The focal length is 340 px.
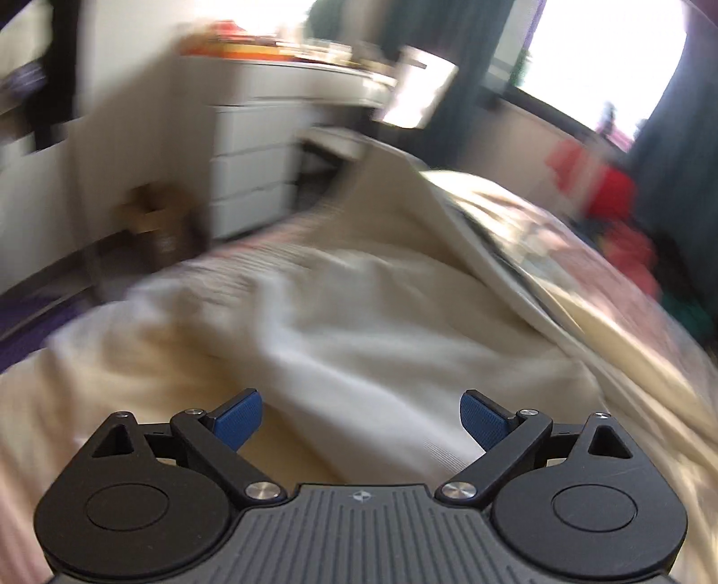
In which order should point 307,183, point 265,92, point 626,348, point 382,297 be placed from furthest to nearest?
point 307,183
point 265,92
point 626,348
point 382,297

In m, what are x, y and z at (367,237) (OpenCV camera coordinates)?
(0.009, -0.085, 0.379)

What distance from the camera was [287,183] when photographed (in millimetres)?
1389

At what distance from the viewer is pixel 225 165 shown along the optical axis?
1065 mm

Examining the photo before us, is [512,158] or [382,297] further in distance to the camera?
[512,158]

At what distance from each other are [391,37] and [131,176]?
1.698 metres

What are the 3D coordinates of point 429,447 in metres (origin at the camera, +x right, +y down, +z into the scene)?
(0.047, 0.091, 0.210)

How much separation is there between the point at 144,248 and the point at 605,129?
1923mm

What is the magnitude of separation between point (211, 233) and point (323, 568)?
1.362 m

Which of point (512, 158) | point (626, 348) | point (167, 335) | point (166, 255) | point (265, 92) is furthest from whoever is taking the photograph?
point (512, 158)

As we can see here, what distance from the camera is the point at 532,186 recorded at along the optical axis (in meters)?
1.621

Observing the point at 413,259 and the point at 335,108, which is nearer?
the point at 413,259

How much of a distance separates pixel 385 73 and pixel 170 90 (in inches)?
41.82

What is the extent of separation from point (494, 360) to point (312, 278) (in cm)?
18.8

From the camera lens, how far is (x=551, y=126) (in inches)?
55.12

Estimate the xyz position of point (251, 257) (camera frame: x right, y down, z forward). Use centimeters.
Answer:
(-10.3, -5.2, 30.8)

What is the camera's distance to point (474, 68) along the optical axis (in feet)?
4.634

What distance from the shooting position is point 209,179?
1083 mm

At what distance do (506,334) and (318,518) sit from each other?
0.317 m

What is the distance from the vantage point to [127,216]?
1.127 meters

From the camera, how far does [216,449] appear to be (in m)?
0.074

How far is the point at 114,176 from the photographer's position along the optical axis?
1.079m

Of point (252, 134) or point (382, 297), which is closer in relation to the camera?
point (382, 297)
